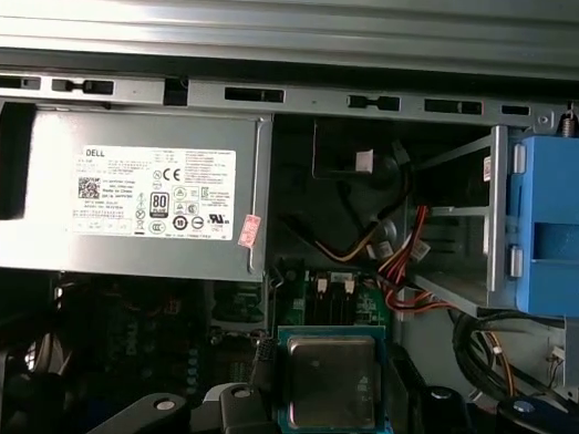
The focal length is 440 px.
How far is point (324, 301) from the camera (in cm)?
33.9
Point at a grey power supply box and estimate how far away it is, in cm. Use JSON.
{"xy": [158, 194], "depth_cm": 20.7}
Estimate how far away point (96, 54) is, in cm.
19.8
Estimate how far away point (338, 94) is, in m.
0.200
